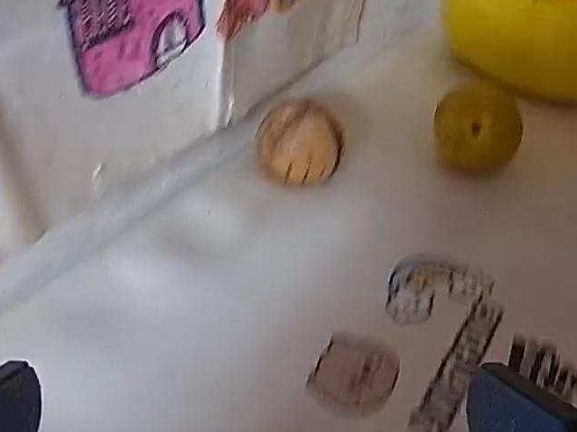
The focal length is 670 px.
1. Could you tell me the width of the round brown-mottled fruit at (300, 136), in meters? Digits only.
0.046
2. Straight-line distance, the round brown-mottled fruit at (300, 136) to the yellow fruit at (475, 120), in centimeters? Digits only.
10.0
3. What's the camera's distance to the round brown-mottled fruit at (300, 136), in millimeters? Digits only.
341
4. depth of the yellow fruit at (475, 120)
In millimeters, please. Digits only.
355
